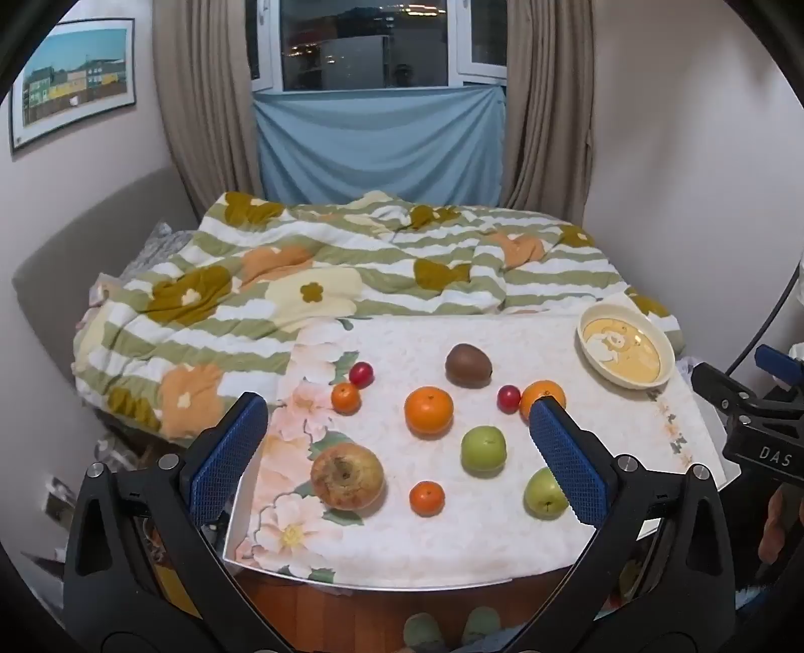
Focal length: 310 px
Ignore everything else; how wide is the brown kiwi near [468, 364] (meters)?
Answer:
0.065 meters.
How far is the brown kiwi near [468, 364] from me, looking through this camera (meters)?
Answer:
0.393 meters.
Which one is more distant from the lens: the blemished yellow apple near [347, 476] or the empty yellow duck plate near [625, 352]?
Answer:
The empty yellow duck plate.
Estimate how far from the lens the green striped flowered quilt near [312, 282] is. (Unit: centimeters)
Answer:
86.6 centimeters.
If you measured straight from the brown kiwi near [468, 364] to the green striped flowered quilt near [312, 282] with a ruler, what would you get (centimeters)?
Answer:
60.2 centimeters.
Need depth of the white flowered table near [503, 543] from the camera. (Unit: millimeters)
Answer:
236 millimeters.
